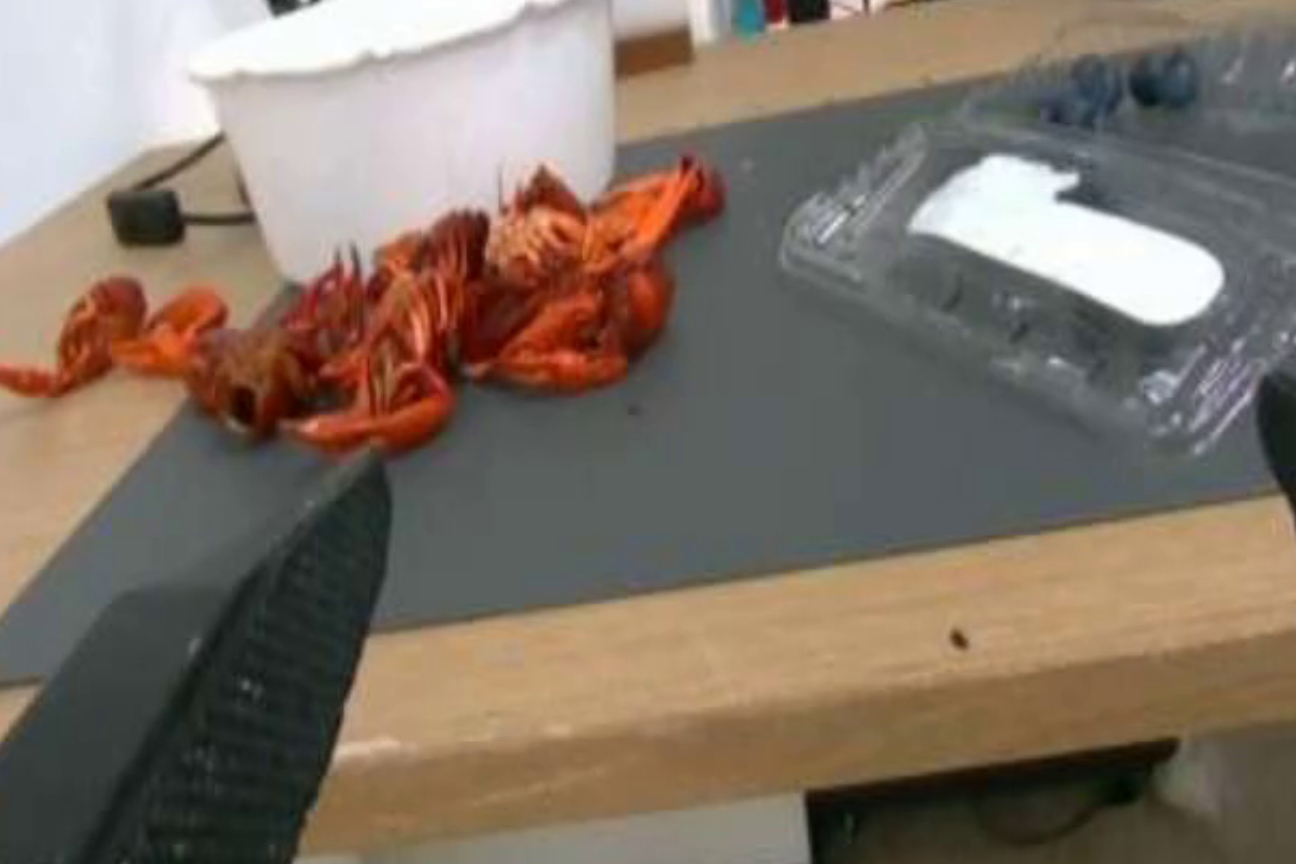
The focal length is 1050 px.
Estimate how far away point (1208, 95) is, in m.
0.520
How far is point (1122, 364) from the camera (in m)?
0.344
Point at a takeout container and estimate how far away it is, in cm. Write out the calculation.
Position in the image: (383, 106)
Endpoints: (240, 162), (611, 51)
Size in pixels = √((611 − 240)² + (162 − 51)²) = 387 px
Real size ≈ 19.4 cm
Depth = focal length × real size ÷ size in pixels = 1050 × 19.4 ÷ 387 = 52.6 cm
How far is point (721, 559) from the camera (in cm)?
30.7
